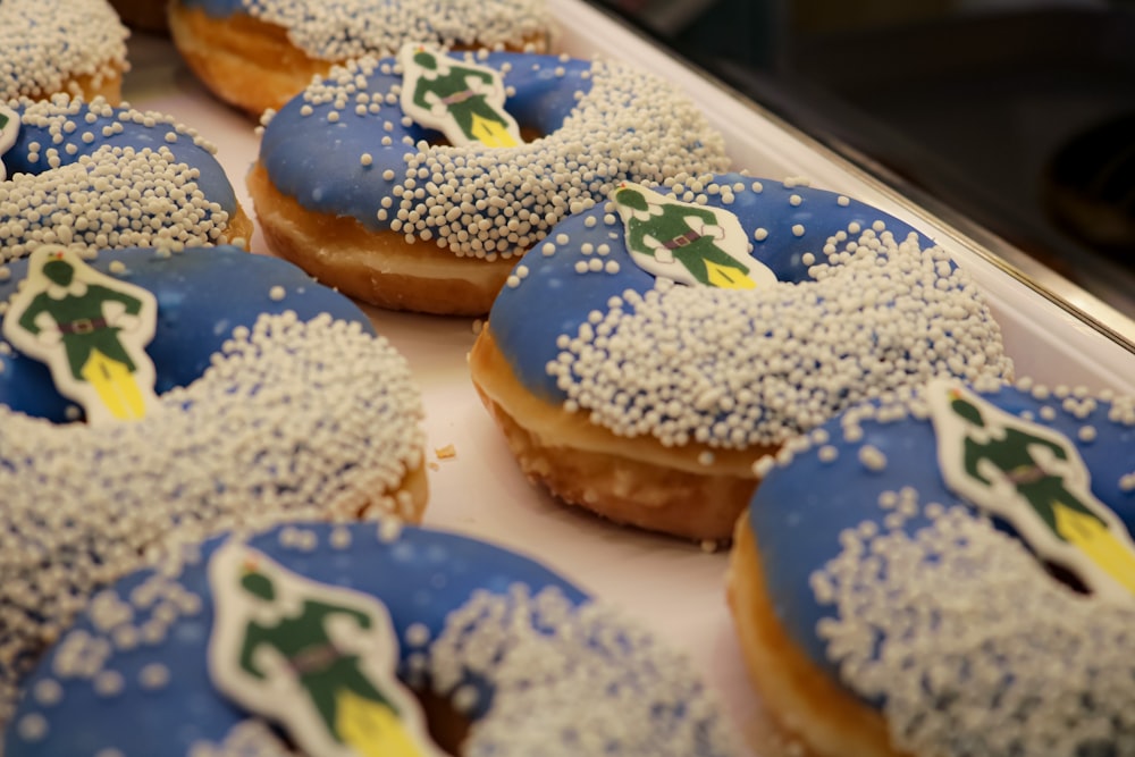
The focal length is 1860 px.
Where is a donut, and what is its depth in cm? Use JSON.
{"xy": [711, 351], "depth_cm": 31.6}
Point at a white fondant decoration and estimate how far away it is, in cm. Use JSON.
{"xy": [688, 241], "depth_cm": 34.1}
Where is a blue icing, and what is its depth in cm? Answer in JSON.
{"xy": [585, 293], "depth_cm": 32.8}
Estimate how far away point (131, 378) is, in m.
0.307
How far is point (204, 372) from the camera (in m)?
0.314
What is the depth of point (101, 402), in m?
0.303
